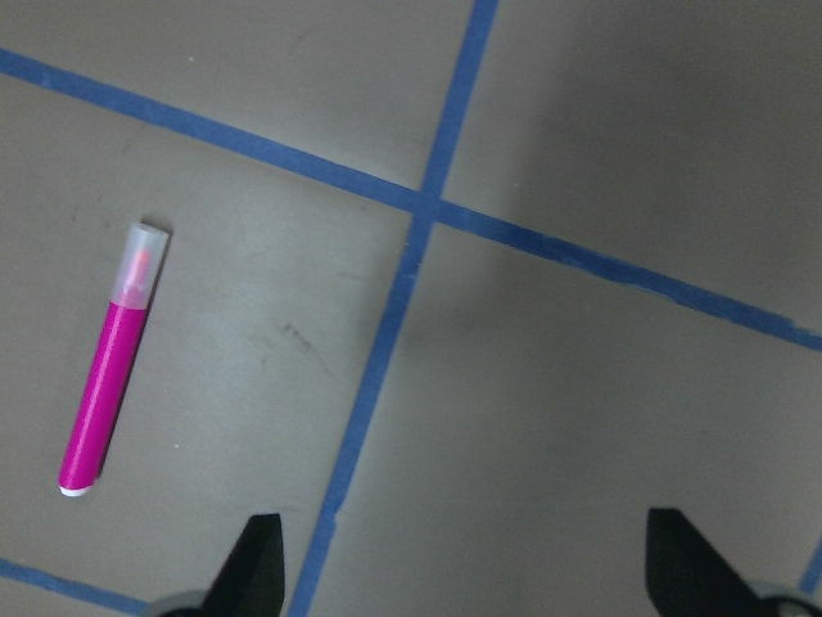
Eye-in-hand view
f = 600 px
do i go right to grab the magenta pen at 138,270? No.
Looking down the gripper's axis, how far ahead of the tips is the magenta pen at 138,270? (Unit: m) 0.125 m.
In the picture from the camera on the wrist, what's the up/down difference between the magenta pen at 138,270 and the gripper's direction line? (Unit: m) 0.063 m up.
